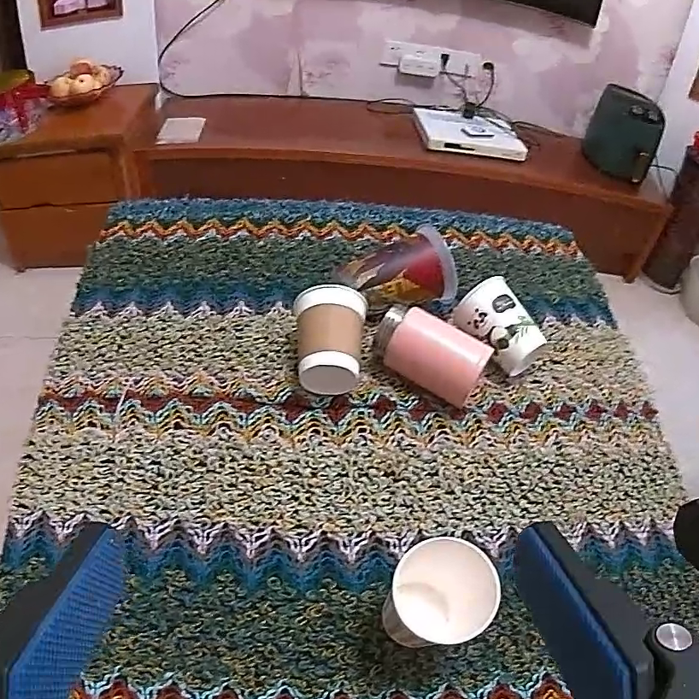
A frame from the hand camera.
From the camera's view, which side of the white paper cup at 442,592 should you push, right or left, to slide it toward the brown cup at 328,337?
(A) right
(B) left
A
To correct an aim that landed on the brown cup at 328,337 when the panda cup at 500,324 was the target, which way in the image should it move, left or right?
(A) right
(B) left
A
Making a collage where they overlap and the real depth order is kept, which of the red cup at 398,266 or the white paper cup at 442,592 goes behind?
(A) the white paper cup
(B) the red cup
B
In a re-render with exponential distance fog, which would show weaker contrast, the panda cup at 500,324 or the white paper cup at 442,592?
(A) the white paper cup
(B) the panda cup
B
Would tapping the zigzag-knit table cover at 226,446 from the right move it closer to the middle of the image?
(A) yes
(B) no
B
